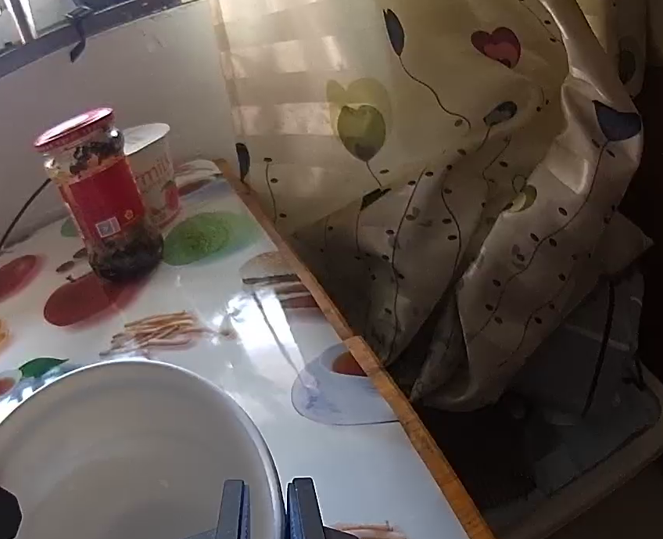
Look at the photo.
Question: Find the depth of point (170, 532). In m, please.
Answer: About 0.129 m

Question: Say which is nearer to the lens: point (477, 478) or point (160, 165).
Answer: Point (160, 165)

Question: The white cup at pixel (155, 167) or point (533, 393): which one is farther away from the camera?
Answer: Point (533, 393)

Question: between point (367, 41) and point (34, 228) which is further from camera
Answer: Point (34, 228)

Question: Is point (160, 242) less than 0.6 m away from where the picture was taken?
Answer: Yes

